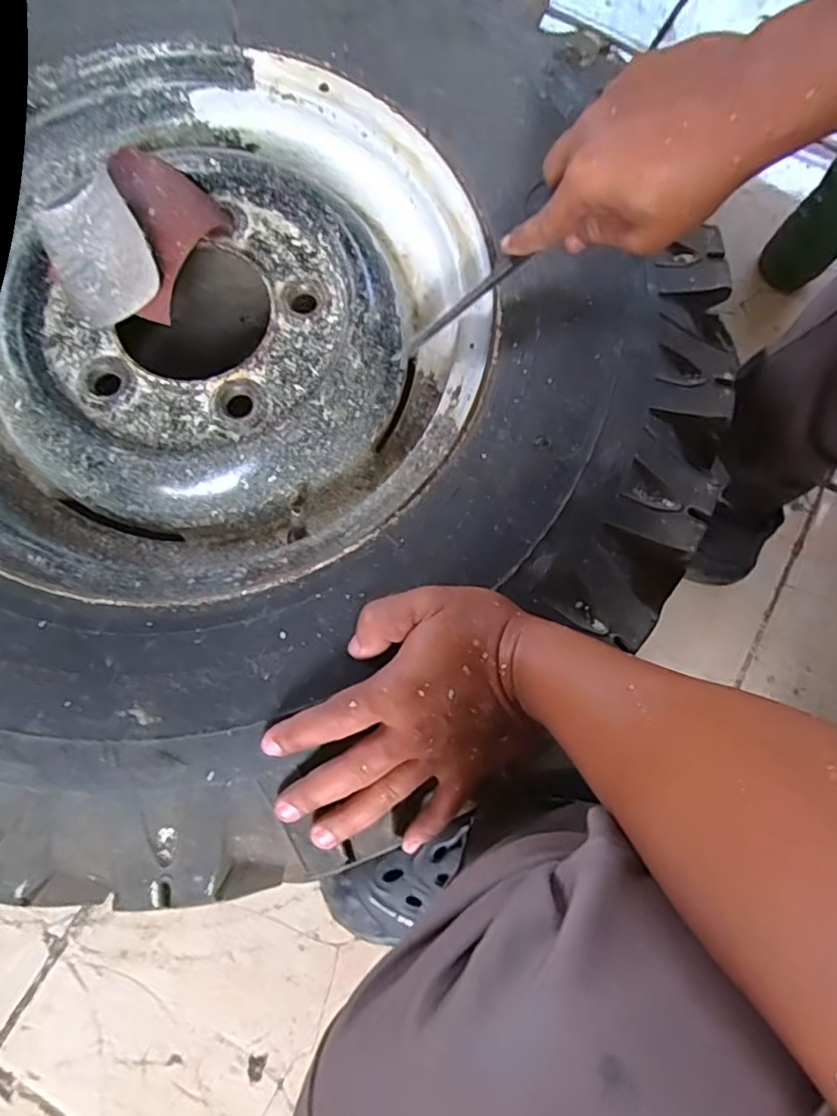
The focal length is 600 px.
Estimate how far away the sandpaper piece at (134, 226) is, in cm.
44.0
